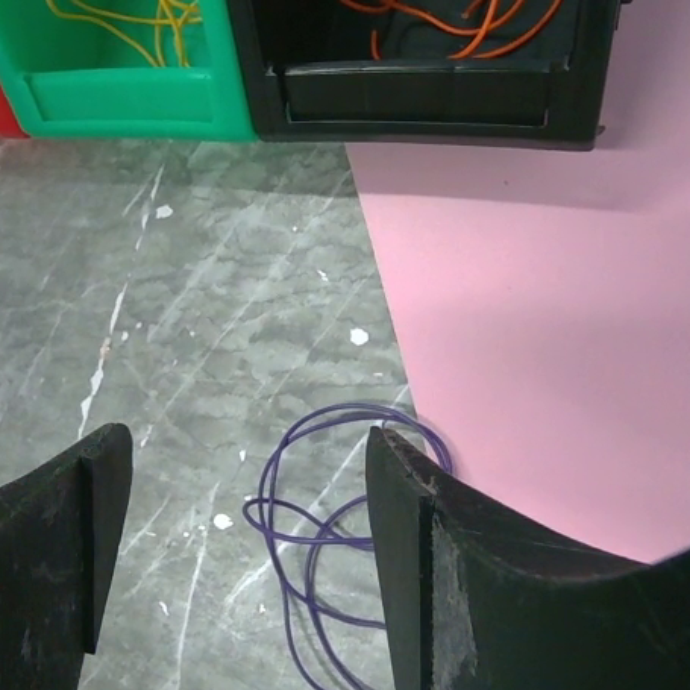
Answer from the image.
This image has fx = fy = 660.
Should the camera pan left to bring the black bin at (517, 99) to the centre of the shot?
No
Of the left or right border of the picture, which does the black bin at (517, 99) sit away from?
Left
